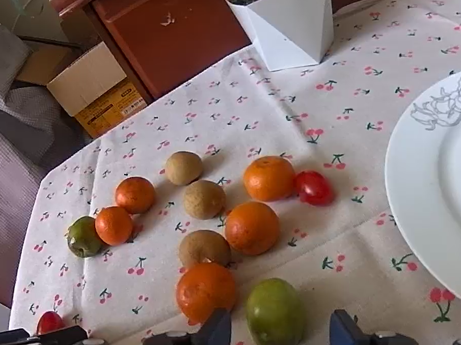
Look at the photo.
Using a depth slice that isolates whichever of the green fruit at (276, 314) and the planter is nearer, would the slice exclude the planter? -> yes
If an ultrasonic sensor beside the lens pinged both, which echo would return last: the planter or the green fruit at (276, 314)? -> the planter
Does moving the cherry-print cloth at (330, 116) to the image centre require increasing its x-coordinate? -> no
